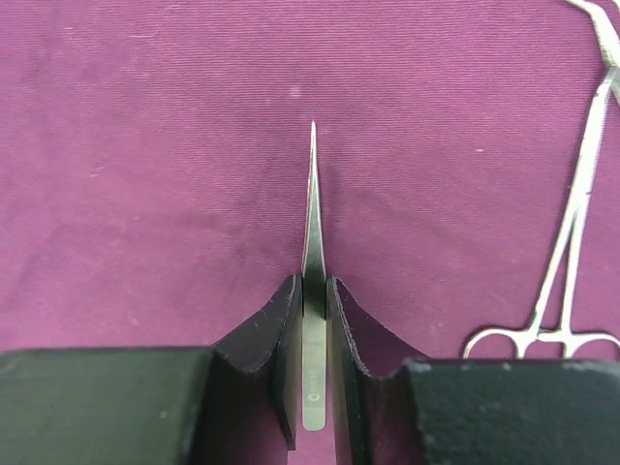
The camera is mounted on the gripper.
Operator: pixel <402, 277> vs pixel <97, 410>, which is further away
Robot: pixel <402, 277>
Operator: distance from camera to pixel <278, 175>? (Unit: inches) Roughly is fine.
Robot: 5 inches
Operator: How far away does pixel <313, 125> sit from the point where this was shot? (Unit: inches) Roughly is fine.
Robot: 5 inches
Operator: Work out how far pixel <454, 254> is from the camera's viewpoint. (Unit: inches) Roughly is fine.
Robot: 6 inches
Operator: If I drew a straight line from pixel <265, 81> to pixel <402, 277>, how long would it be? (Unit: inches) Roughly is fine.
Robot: 3 inches
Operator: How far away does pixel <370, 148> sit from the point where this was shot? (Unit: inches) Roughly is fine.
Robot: 5 inches
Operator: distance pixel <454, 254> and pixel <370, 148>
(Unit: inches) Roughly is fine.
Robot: 2 inches
